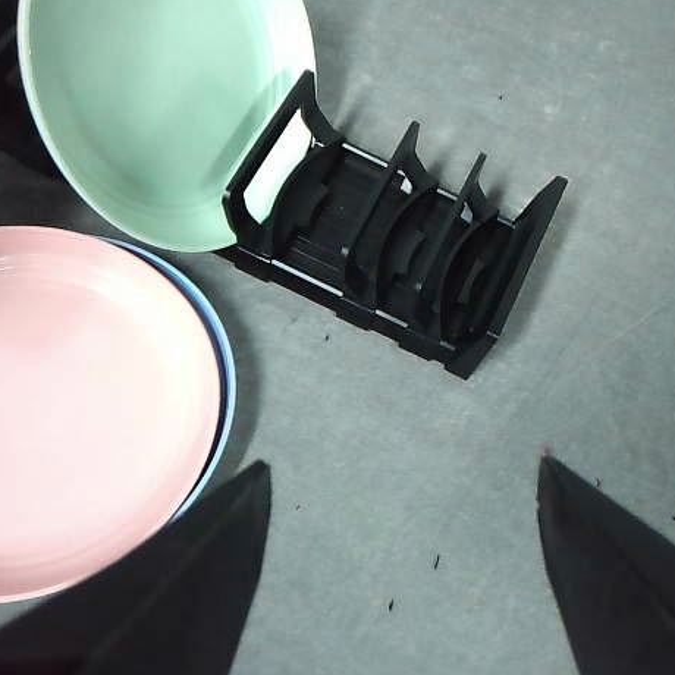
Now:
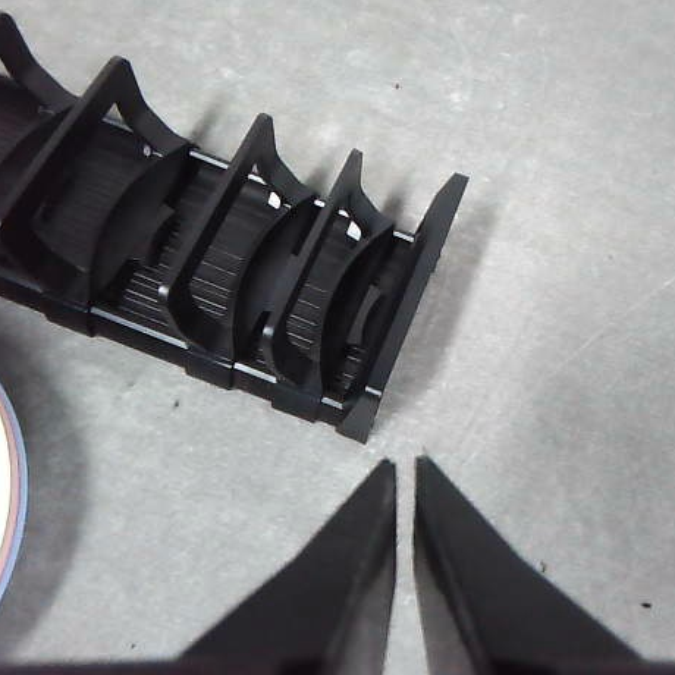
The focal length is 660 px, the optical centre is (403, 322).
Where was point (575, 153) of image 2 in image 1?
[644, 162]
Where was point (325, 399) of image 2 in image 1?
[442, 343]
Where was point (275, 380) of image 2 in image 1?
[406, 325]
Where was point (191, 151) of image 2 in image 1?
[343, 143]
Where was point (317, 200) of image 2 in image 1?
[439, 188]
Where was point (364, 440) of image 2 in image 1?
[466, 377]
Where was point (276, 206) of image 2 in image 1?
[408, 191]
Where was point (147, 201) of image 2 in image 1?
[311, 181]
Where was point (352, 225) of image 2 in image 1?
[466, 210]
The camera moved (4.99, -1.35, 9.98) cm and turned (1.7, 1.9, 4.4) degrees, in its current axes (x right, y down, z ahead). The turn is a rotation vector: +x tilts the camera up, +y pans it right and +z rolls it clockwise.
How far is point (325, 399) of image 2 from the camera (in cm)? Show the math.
Match in image 1: (442, 343)
Lens distortion: small
Without the rotation = (442, 343) rotated by (-1.7, -1.9, -4.4) degrees = (422, 360)
Shift in x = 422 - 325 = 97 px
Pixels from centre = 422 - 403 = 19 px
Depth = (focal length * move right - pixels from centre * move ahead) / shift = (660 * 4.99 - 19 * 9.98) / 97 = (3293.4 - 189.62) / 97 = 3103.78 / 97 = 32.0 cm
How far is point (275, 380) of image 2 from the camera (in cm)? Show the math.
Match in image 1: (406, 325)
Lens distortion: small
Without the rotation = (406, 325) rotated by (-1.7, -1.9, -4.4) degrees = (385, 345)
Shift in x = 385 - 275 = 110 px
Pixels from centre = 385 - 403 = -18 px
Depth = (focal length * move right - pixels from centre * move ahead) / shift = (660 * 4.99 - (-18) * 9.98) / 110 = (3293.4 - (-179.64)) / 110 = 3473.04 / 110 = 31.6 cm
